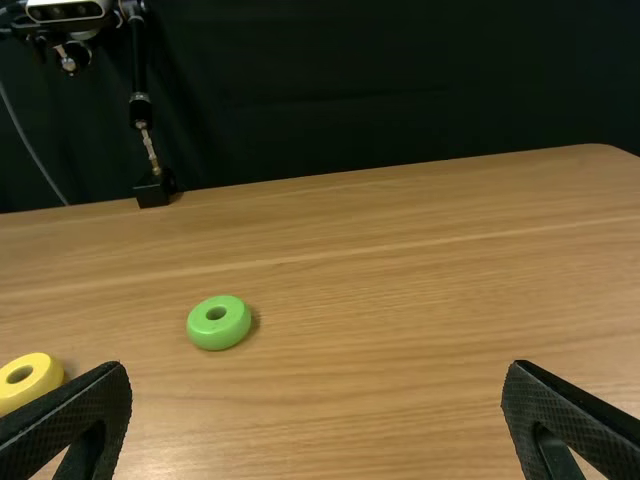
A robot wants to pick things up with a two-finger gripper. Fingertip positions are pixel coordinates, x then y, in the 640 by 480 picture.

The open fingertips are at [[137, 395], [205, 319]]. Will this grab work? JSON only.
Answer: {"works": false, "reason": "finger_hits_object"}

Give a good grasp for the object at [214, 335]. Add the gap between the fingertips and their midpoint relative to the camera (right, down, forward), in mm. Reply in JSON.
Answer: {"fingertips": [[177, 343], [263, 313]], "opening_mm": 75, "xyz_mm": [-78, 74, 332]}

